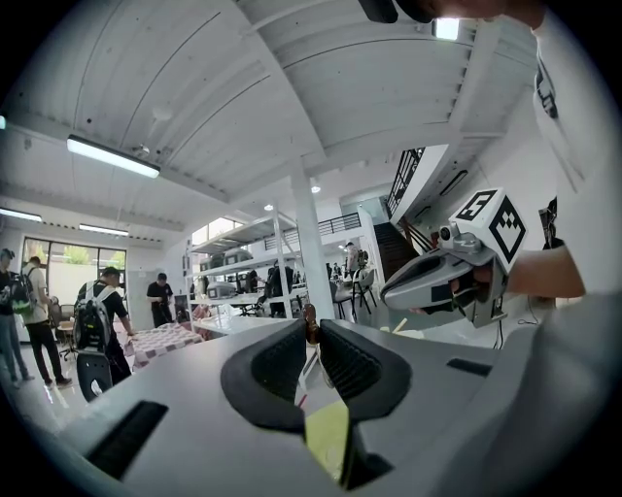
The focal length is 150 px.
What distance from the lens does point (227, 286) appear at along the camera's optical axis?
1.97 m

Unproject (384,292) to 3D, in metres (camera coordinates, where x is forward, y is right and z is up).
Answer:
(0.170, 0.091, -0.056)

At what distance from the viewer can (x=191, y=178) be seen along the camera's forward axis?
1832 mm

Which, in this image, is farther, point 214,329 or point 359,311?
point 359,311

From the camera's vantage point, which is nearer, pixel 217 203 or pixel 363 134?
pixel 363 134

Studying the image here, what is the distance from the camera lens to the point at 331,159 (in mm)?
1904

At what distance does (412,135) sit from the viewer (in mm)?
1573

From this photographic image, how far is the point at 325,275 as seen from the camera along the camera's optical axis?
1788mm

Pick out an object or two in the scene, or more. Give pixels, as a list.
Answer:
- spoon (309, 326)

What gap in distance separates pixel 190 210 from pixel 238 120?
7.957 feet

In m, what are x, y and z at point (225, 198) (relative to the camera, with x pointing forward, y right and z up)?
(2.504, -1.652, 0.958)

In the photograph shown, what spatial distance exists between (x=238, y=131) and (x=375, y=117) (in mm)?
1724

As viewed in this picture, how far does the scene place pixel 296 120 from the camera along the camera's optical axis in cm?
140.0

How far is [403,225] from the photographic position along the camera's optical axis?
16.749 ft

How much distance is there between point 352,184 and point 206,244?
7.80 m

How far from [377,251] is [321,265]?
215.0 cm

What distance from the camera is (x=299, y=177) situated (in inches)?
77.36

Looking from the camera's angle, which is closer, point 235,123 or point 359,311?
point 235,123
